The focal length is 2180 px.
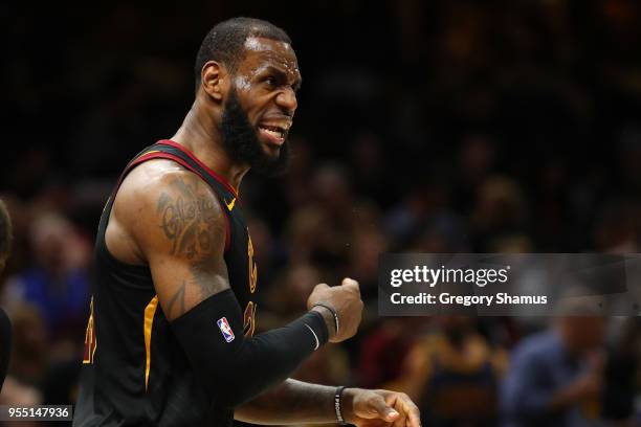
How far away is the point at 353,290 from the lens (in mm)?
7047

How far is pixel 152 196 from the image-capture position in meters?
5.97

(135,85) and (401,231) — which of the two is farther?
(135,85)

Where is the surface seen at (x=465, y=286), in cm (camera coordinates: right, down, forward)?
(47, 24, 709)

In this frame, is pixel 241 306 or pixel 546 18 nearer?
pixel 241 306

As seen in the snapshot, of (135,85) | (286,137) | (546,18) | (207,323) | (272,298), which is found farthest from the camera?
(546,18)

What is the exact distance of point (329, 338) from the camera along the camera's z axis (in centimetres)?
669

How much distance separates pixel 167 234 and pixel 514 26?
11.1 metres

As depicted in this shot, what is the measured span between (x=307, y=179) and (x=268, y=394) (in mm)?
5799

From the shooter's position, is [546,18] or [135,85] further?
[546,18]

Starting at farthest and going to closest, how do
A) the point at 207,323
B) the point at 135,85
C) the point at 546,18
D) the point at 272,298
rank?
the point at 546,18 → the point at 135,85 → the point at 272,298 → the point at 207,323

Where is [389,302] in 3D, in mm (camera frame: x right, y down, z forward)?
(227, 296, 7203)

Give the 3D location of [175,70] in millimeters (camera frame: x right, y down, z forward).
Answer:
(-883, -870, 13250)

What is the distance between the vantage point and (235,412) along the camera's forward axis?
730 cm

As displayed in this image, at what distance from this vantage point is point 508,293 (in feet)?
23.2

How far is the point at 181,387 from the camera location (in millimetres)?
6105

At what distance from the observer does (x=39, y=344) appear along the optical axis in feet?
30.7

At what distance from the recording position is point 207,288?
585cm

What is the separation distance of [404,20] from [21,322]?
23.1 ft

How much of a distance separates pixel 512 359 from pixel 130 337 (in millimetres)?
4126

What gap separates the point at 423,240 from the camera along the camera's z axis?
362 inches

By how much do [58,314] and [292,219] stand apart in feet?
4.47

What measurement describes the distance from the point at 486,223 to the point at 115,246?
393 centimetres
